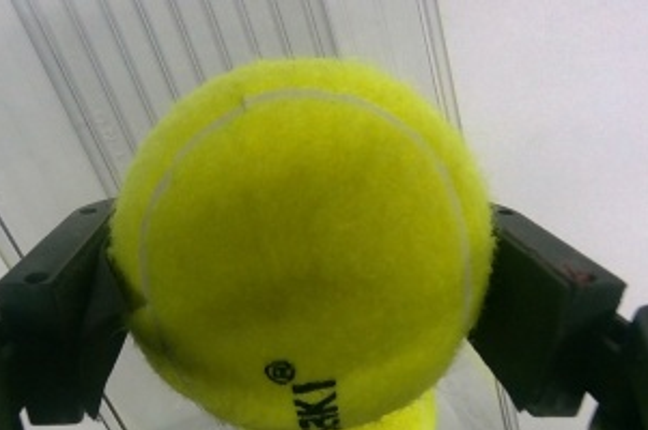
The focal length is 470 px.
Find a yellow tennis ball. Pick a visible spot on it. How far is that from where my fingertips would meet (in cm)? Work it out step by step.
Where the fingertips would meet: at (292, 238), depth ≈ 10.8 cm
Yellow tennis ball: at (300, 244), depth ≈ 7.7 cm
Forward = object depth - fingertip depth = 7.7 - 10.8 = -3.1 cm
Right of the fingertips ≈ 0.0 cm
Down from the fingertips ≈ 0.2 cm
Straight-line distance = √(forward² + right² + down²) = √((-3.1)² + 0.0² + 0.2²) = 3.1 cm
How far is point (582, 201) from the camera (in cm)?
18.6
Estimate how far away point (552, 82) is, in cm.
18.1
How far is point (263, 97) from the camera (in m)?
0.074
